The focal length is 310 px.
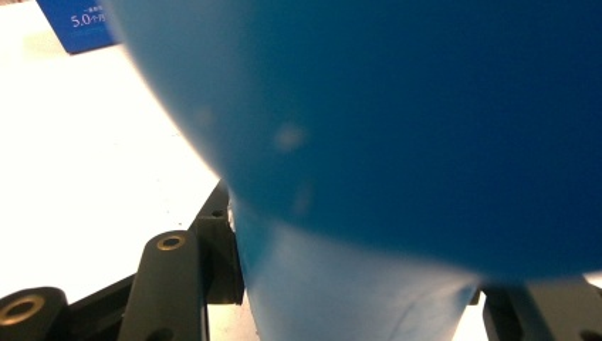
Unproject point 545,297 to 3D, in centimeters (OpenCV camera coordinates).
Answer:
(4.9, 2.5, 6.1)

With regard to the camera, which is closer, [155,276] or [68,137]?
[155,276]

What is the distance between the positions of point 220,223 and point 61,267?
138 mm

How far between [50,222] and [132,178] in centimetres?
5.1

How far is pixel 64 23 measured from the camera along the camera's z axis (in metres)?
0.314

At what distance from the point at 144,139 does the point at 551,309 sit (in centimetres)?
24.9

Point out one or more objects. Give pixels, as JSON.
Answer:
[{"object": "bottle", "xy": [396, 128]}]

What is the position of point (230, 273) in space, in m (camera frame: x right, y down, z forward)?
(-0.019, 0.028, 0.084)

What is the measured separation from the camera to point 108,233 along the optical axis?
0.585 feet

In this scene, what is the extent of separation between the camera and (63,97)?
27.8 centimetres

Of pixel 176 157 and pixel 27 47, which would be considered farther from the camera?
pixel 27 47

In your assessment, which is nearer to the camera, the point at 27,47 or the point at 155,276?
the point at 155,276

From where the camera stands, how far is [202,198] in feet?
0.643

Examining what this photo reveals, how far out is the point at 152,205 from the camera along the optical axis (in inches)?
7.57

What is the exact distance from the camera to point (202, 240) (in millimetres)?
84

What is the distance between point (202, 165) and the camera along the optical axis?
0.216 meters

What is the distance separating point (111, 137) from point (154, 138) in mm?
34

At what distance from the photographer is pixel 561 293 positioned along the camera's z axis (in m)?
0.062
